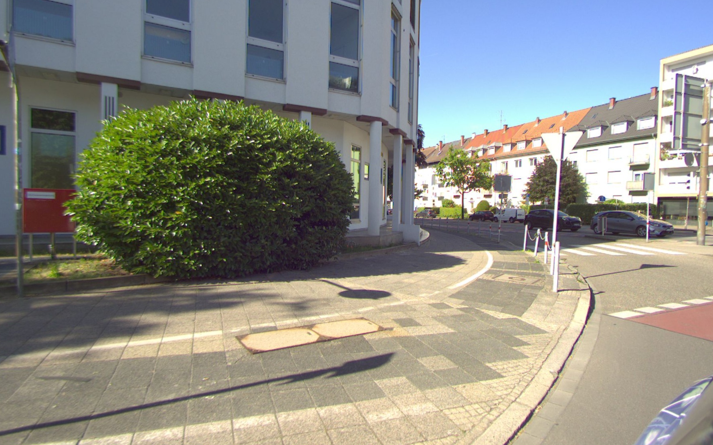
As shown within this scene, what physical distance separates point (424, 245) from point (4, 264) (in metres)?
11.5

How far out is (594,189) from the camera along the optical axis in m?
53.0

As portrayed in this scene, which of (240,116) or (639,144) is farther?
(639,144)

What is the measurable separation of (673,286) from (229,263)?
28.6 ft

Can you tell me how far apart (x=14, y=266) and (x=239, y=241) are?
134 inches

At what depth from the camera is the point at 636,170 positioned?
47806 mm

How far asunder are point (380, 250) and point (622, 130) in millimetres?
51332

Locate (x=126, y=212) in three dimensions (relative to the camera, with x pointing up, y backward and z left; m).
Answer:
(0.16, -6.41, 3.72)

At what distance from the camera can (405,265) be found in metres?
9.27

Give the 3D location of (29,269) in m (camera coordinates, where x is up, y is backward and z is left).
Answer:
(-0.71, -6.16, 5.08)

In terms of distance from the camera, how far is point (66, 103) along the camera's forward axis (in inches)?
375

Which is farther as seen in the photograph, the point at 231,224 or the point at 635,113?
the point at 635,113

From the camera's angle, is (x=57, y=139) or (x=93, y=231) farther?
(x=57, y=139)

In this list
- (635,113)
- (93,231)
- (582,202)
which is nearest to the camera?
(93,231)

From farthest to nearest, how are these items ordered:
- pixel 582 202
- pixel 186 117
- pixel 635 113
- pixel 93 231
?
pixel 635 113
pixel 582 202
pixel 186 117
pixel 93 231

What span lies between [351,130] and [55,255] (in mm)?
9101

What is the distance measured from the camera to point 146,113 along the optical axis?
22.5 feet

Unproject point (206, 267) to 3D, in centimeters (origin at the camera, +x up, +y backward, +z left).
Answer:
(-74, -672, 254)

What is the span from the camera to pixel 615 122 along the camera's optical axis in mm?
50561

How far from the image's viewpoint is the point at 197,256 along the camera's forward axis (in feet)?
22.0

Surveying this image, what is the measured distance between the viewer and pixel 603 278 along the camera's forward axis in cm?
909

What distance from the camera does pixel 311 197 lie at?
25.8ft

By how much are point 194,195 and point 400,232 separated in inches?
353
